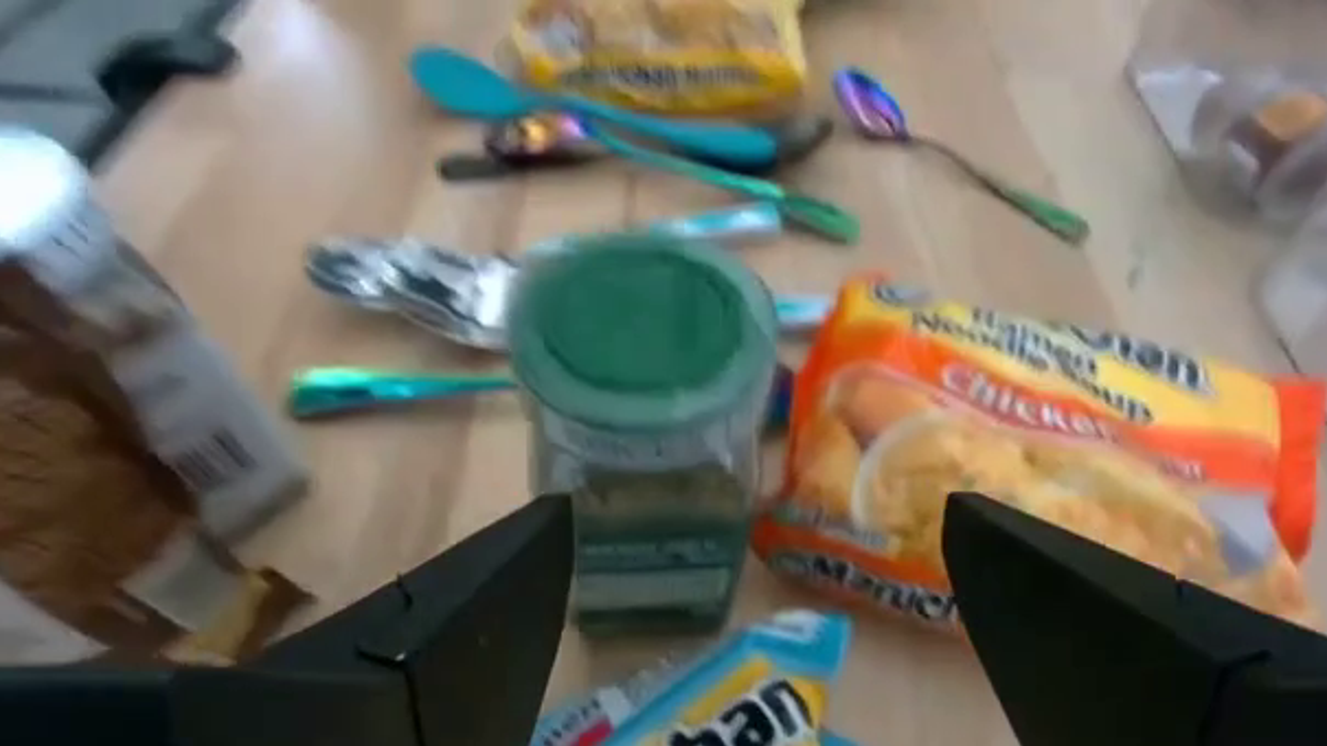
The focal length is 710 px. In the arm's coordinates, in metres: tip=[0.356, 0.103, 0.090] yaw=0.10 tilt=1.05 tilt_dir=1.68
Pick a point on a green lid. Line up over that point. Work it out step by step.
Green lid: at (641, 417)
Spot straight below the gripper: (741, 646)
Error right in the picture ≈ -0.018 m
Error up in the picture ≈ 0.011 m
Picture right, in the arm's axes = (cos(yaw), sin(yaw)) = (cos(0.10), sin(0.10)) = (0.995, 0.100)
Picture up, in the arm's axes = (-sin(yaw), cos(yaw)) = (-0.100, 0.995)
Move = error right · picture right + error up · picture up = -0.018 · (0.995, 0.100) + 0.011 · (-0.100, 0.995) = (-0.019, 0.009) m
New position = tip + move = (0.356, 0.103) + (-0.019, 0.009) = (0.337, 0.112) m
Length of the move = √((-0.019)² + 0.009²) = 0.021 m
Already lined up (within 0.02 m)? 0.021 ≥ 0.02, so no
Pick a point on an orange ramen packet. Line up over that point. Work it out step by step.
Orange ramen packet: at (1058, 461)
Spot straight below the gripper: (741, 646)
Error right in the picture ≈ 0.075 m
Error up in the picture ≈ 0.040 m
Picture right, in the arm's axes = (cos(yaw), sin(yaw)) = (cos(0.10), sin(0.10)) = (0.995, 0.100)
Picture up, in the arm's axes = (-sin(yaw), cos(yaw)) = (-0.100, 0.995)
Move = error right · picture right + error up · picture up = 0.075 · (0.995, 0.100) + 0.040 · (-0.100, 0.995) = (0.071, 0.047) m
New position = tip + move = (0.356, 0.103) + (0.071, 0.047) = (0.427, 0.150) m
Length of the move = √(0.071² + 0.047²) = 0.085 m
Already lined up (within 0.02 m)? 0.085 ≥ 0.02, so no
